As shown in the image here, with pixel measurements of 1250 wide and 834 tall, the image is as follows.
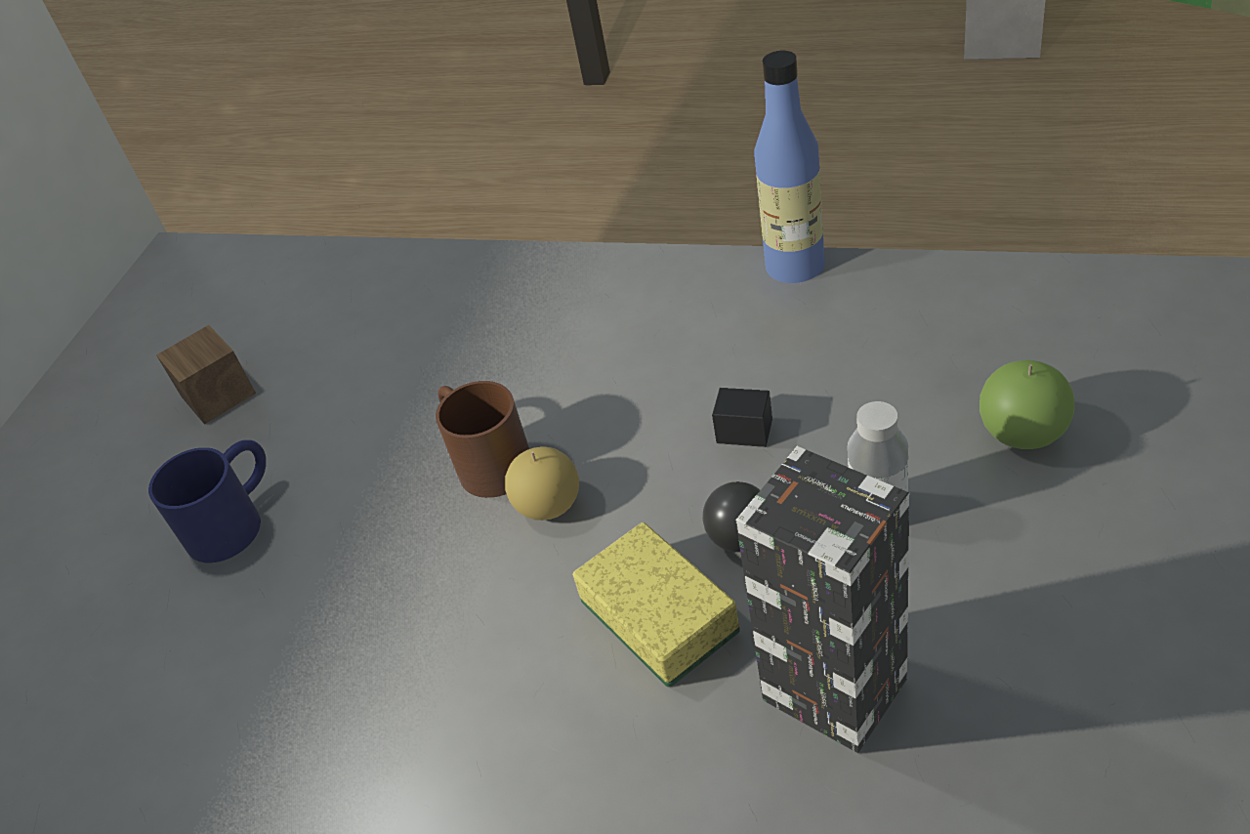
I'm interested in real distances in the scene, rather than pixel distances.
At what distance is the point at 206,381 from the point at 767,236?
56.8 centimetres

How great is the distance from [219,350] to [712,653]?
591 millimetres

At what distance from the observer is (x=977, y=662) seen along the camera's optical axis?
861 millimetres

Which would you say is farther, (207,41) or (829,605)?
(207,41)

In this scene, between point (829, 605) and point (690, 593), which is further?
point (690, 593)

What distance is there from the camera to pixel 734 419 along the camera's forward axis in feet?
3.361

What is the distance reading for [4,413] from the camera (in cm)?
123.7

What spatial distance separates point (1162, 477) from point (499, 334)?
0.629 meters

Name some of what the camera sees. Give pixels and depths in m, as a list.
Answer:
- bottle (788, 178): 1.101 m
- sponge (657, 604): 0.896 m

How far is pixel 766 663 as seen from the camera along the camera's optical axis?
0.824 m

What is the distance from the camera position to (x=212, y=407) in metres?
1.181

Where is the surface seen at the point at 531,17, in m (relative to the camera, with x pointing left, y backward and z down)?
(0.285, -3.632, -1.224)

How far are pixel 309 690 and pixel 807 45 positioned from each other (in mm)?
2723

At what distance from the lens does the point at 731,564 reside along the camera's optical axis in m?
0.958

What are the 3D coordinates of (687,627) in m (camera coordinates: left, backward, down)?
(-0.046, -0.877, 0.156)

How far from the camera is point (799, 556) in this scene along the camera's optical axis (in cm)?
70.2

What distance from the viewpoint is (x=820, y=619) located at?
73.6cm

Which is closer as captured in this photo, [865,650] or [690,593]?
[865,650]
